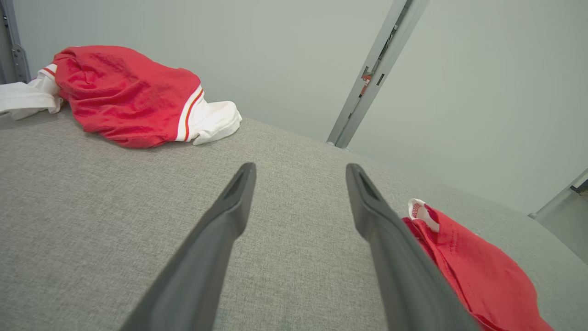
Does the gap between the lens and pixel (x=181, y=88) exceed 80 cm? No.
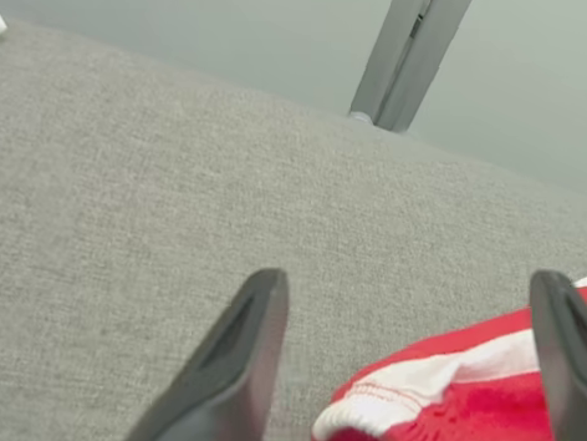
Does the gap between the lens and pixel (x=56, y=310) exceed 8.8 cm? Yes.
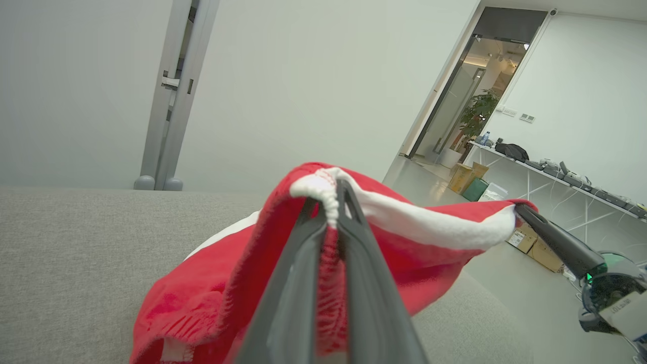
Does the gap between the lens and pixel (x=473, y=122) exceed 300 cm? Yes.
